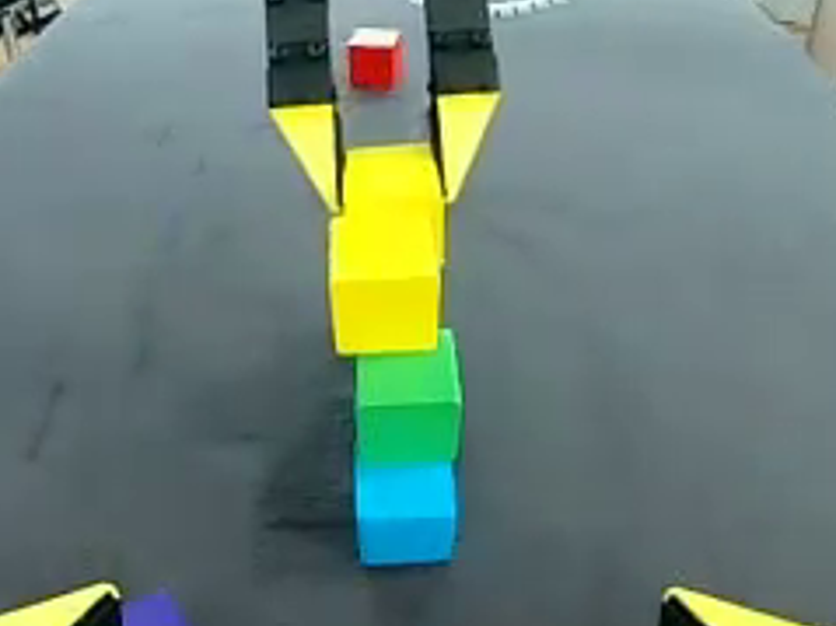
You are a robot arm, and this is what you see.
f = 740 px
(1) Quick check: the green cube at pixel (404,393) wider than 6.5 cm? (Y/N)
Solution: N
